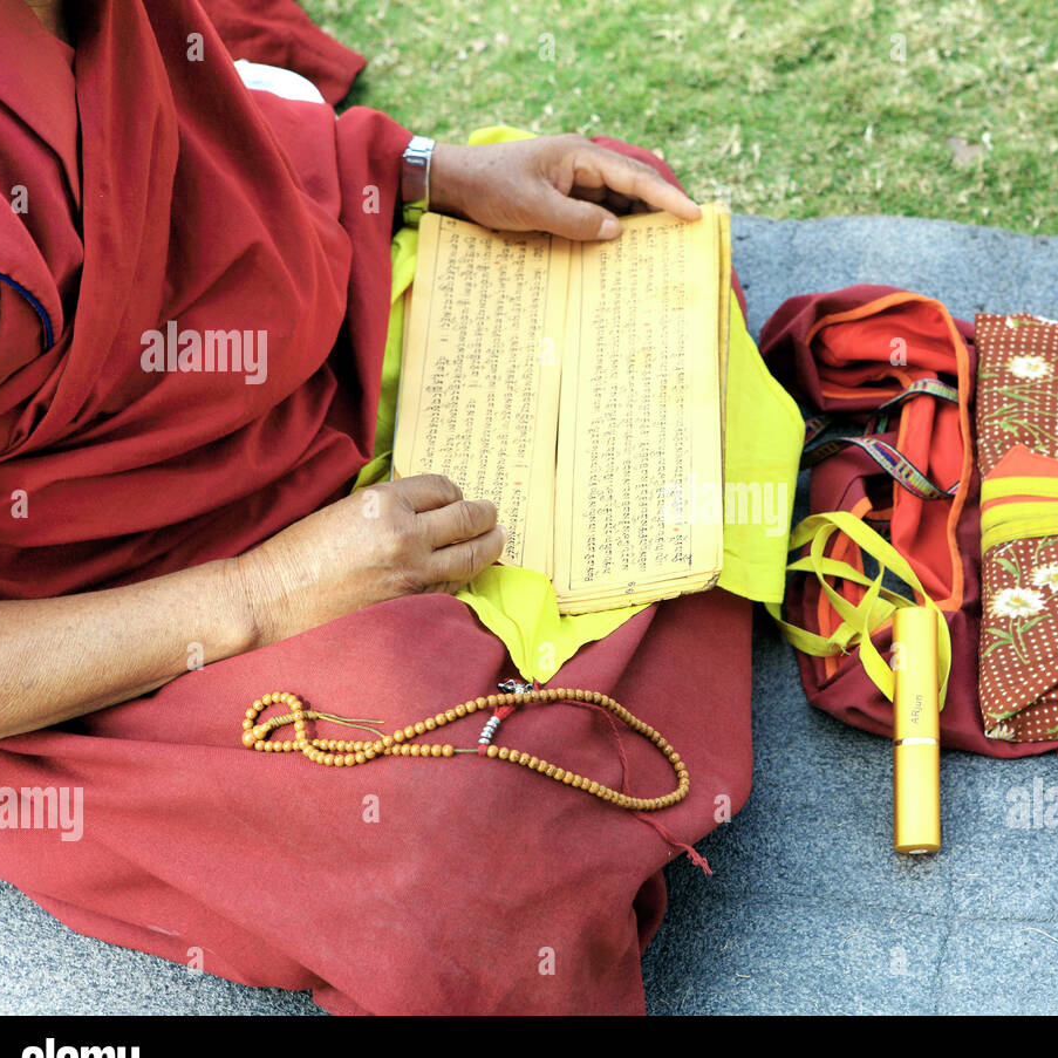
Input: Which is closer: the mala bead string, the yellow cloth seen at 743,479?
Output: Depth-wise, of the mala bead string and the yellow cloth seen at 743,479, the nearer is the mala bead string.
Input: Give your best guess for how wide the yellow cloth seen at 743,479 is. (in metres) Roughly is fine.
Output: To fit around the yellow cloth seen at 743,479, the fingers should spread 0.3 m.
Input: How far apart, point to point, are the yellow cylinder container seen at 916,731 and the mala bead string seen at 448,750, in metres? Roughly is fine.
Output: distance from the yellow cylinder container seen at 916,731 to the mala bead string seen at 448,750 is roughly 0.3 m
